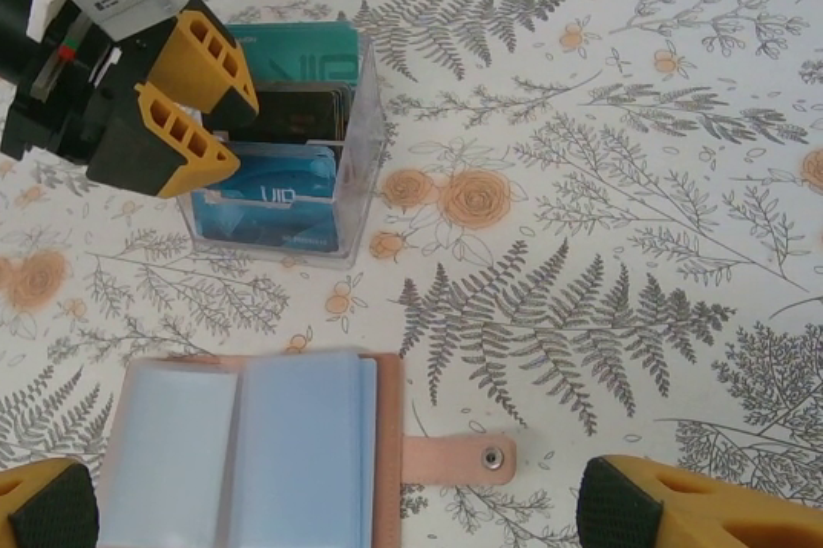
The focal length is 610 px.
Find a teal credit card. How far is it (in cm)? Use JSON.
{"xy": [287, 51], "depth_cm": 34.8}
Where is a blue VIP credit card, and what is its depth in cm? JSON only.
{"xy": [256, 207], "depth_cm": 34.6}
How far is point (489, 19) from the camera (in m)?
0.405
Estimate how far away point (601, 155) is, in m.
0.336
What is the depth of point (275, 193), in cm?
34.1
